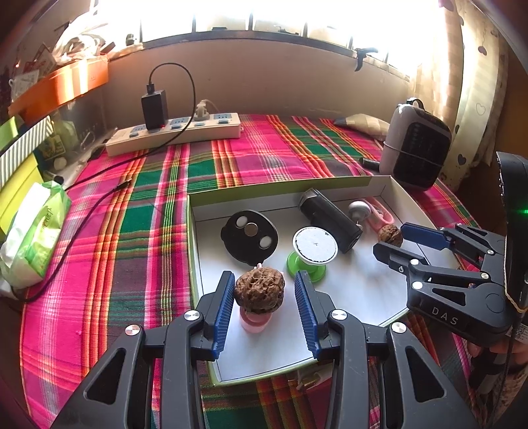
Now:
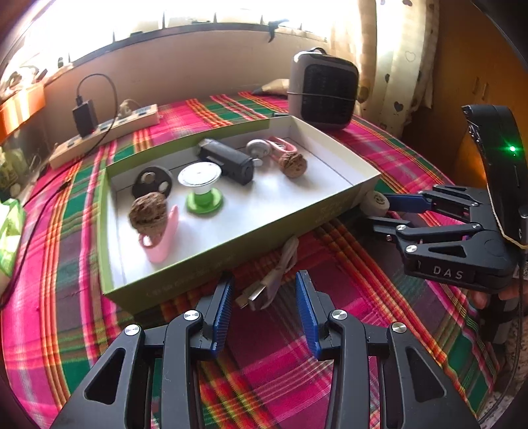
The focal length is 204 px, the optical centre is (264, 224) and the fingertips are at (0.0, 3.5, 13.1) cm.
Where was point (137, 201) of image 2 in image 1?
[254, 284]
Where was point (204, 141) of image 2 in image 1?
[310, 191]
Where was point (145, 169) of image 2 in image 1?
[241, 211]
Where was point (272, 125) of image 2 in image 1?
[372, 183]
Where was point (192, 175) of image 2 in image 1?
[308, 245]
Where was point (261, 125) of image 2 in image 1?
[361, 182]
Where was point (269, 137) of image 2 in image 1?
[367, 196]
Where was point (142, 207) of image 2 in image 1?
[264, 296]
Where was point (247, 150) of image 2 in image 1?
[348, 211]
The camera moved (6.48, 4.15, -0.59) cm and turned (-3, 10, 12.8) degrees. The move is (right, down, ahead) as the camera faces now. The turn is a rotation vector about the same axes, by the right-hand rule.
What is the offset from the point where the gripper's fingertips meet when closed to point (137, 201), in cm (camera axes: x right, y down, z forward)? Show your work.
Match in image 1: (254, 284)
Lens distortion: too large to triangulate
Depth ≈ 11.5 cm
Right of the camera ≈ -8.3 cm
Down from the camera ≈ -1.5 cm
Offset = (right, down, depth) - fingertips = (-8.3, -1.5, 11.5) - (0.0, 3.5, 13.1) = (-8.3, -5.0, -1.6) cm
Between the fingers? no
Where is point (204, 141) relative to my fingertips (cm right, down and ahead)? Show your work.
Match in image 1: (310, 191)
Lens distortion: too large to triangulate
Depth ≈ 19.5 cm
Right of the camera ≈ -6.3 cm
Down from the camera ≈ -8.8 cm
Offset = (right, down, depth) - fingertips = (-6.3, -8.8, 19.5) - (0.0, 3.5, 13.1) = (-6.3, -12.3, 6.4) cm
Between the fingers? no
